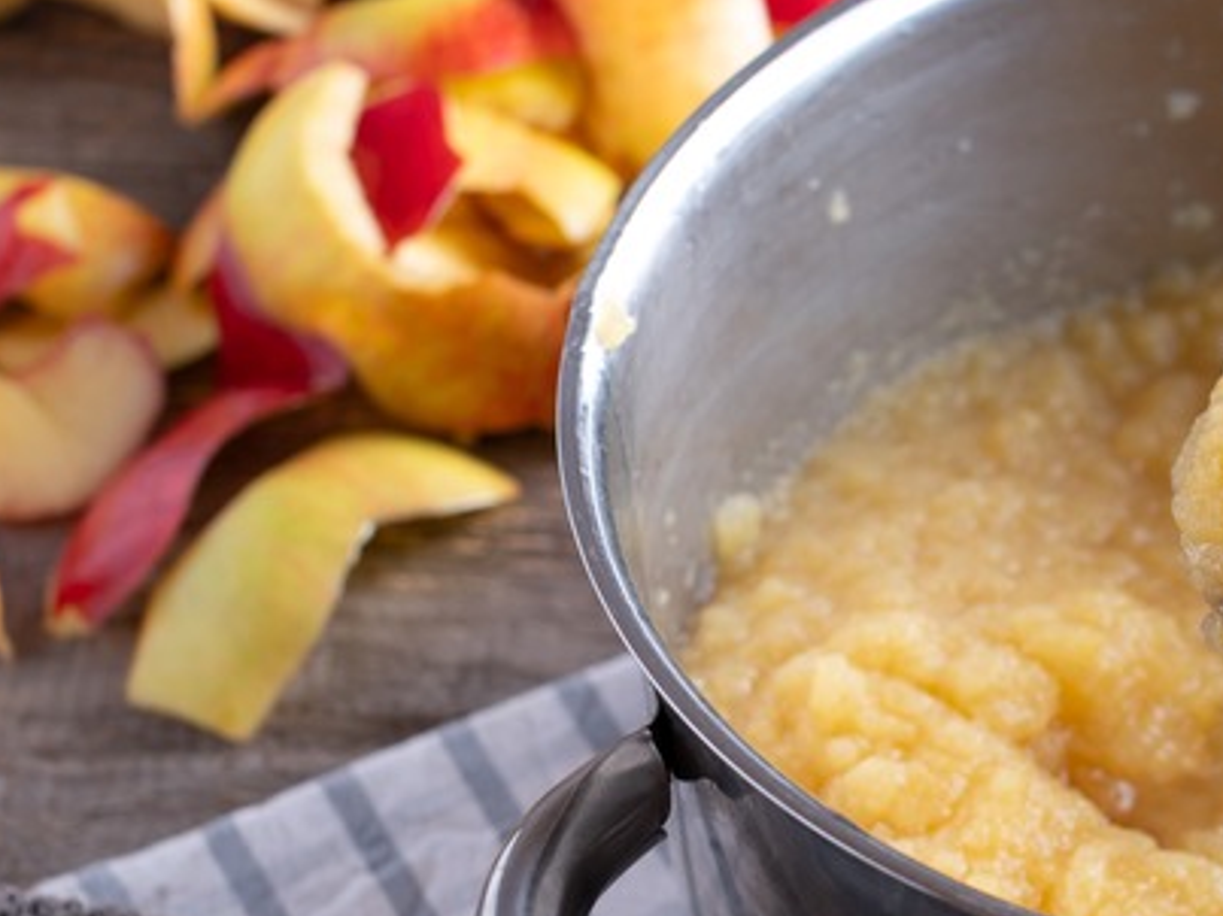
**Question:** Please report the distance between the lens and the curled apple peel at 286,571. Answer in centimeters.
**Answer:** Close to 60.8 centimeters.

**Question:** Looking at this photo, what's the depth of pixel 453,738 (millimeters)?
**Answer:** Roughly 586 millimeters.

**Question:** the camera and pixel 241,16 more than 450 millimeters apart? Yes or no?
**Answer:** Yes.

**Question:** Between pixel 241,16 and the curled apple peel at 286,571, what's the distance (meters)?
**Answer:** My estimate is 0.125 meters.

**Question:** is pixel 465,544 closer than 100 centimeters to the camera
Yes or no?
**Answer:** Yes.

